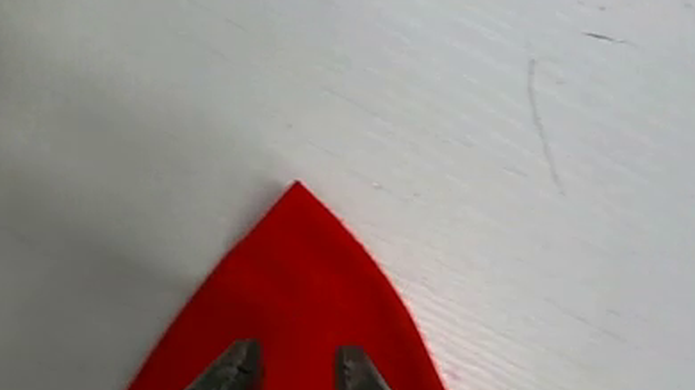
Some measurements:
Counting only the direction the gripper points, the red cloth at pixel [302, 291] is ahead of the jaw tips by 0.04 m.
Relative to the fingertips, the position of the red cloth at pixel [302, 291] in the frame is higher.
